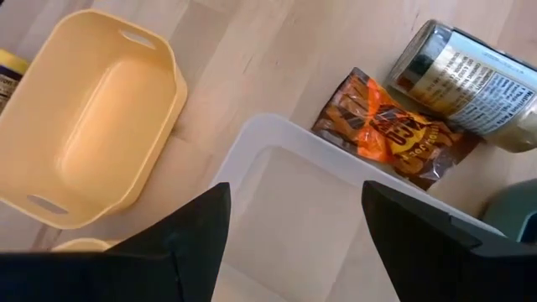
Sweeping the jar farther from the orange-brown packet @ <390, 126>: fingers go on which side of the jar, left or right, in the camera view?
Left.
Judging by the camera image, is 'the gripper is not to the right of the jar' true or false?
True.
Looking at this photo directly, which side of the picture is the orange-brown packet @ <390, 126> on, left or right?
Right.
